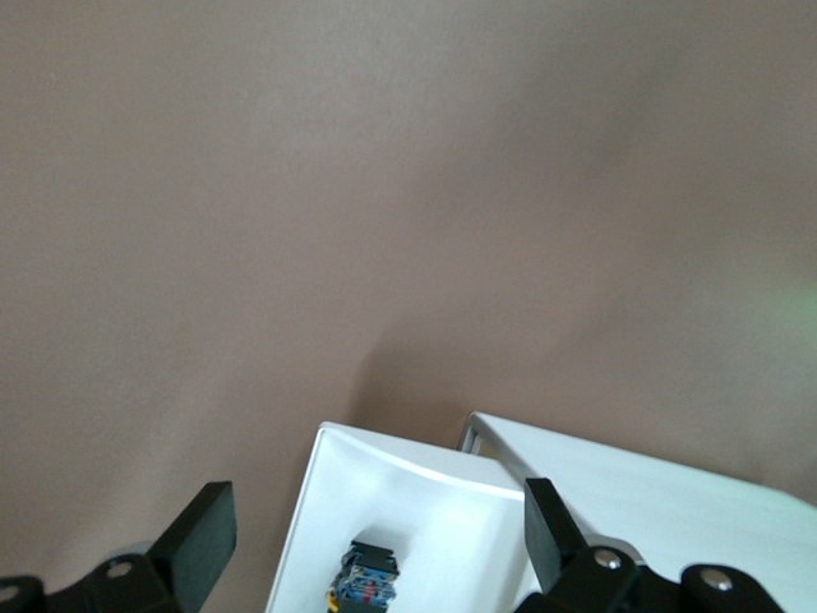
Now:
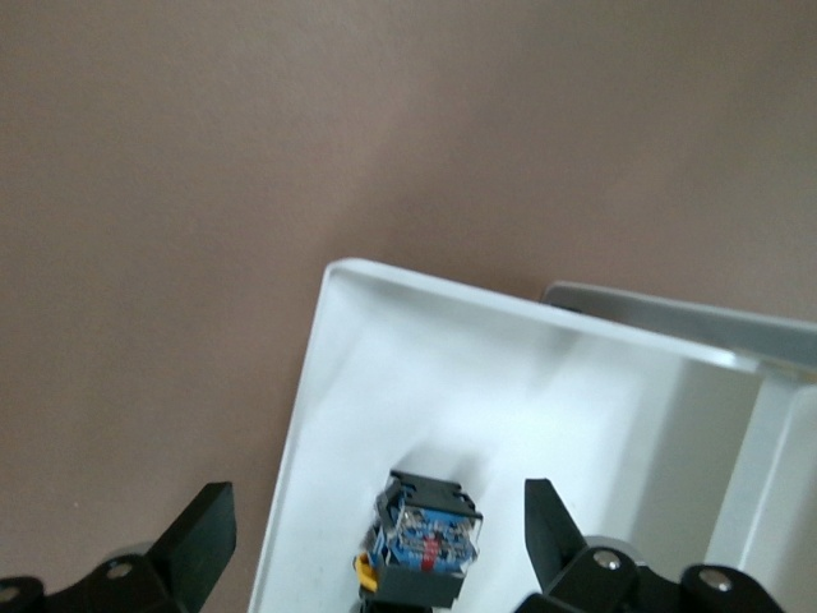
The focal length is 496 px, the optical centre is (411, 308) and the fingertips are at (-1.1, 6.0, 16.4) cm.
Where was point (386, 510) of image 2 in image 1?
[346, 565]
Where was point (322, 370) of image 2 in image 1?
[315, 483]
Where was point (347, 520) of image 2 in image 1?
[324, 569]
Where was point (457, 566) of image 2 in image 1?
[383, 601]
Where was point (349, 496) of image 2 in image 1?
[326, 554]
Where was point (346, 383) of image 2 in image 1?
[329, 490]
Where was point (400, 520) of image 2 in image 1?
[352, 573]
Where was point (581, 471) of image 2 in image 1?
[469, 548]
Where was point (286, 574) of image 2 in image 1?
[287, 599]
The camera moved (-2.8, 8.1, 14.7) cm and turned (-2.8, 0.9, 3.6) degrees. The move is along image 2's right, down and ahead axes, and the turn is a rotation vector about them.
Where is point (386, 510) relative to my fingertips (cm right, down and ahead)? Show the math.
Same point in image 1: (346, 565)
Lens distortion: small
With the camera's turn undone = (346, 565) rotated by (2.8, -0.9, -3.6) degrees = (355, 539)
Shift in x = 355 - 386 = -31 px
Pixels from centre = 355 - 411 = -56 px
Depth = (focal length · move right - pixels from centre · move ahead) / shift = (496 · (-2.8) - (-56) · 14.7) / (-31) = (-1388.8 - (-823.2)) / (-31) = -565.6 / (-31) = 18.2 cm
Right of the camera = (x - centre x) · depth / focal length = (386 - 411) · 18.2 / 496 = -0.9 cm
Down from the camera = (y - centre y) · depth / focal length = (510 - 308) · 18.2 / 496 = 7.4 cm
Offset = (right, down, depth) - fingertips = (-0.9, 7.4, 18.2) - (-1.1, 6.0, 16.4) = (0.2, 1.4, 1.8) cm
If I closed now, would that point be between the fingertips? no
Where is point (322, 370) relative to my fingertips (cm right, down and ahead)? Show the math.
Same point in image 1: (315, 483)
Lens distortion: small
With the camera's turn undone = (315, 483) rotated by (2.8, -0.9, -3.6) degrees = (319, 462)
Shift in y = 462 - 370 = 92 px
Pixels from centre = 462 - 308 = 154 px
Depth = (focal length · move down - pixels from centre · move ahead) / shift = (496 · 8.1 - 154 · 14.7) / 92 = (4017.6 - 2263.8) / 92 = 1753.8 / 92 = 19.1 cm
Right of the camera = (x - centre x) · depth / focal length = (322 - 411) · 19.1 / 496 = -3.4 cm
Down from the camera = (y - centre y) · depth / focal length = (370 - 308) · 19.1 / 496 = 2.4 cm
Offset = (right, down, depth) - fingertips = (-3.4, 2.4, 19.1) - (-1.1, 6.0, 16.4) = (-2.3, -3.6, 2.7) cm
If I closed now, would that point be between the fingertips? no
